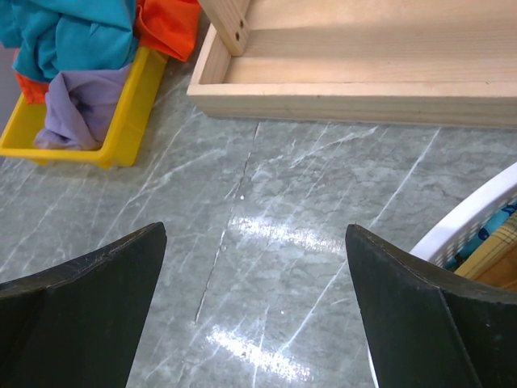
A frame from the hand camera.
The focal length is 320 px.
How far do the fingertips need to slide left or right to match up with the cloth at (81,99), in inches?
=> left 9.4 inches
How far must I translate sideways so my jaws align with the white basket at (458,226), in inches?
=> right 5.3 inches
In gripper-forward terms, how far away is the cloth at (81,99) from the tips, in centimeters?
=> 27.9 centimeters
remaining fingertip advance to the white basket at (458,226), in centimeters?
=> 3.7 centimeters
